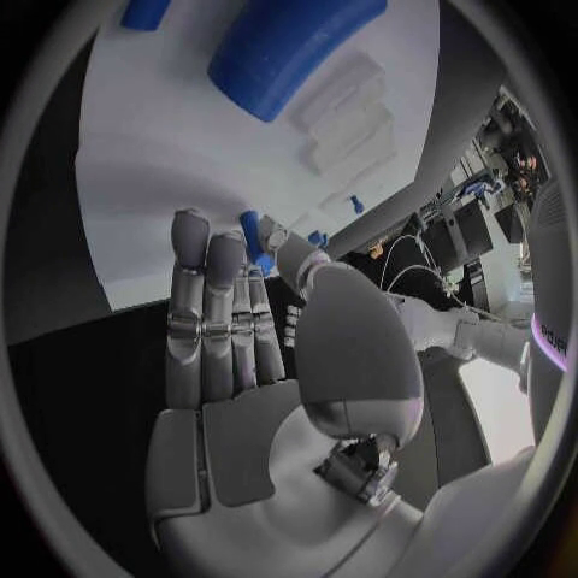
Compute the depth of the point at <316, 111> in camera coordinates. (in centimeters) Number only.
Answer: 7.8
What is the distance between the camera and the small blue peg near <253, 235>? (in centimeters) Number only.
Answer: 12.1
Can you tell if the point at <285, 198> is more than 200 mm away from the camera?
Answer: no
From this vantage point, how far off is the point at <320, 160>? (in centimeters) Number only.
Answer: 12.1
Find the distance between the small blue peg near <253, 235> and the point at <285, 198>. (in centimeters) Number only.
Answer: 5.8
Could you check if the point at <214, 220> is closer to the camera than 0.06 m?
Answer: no
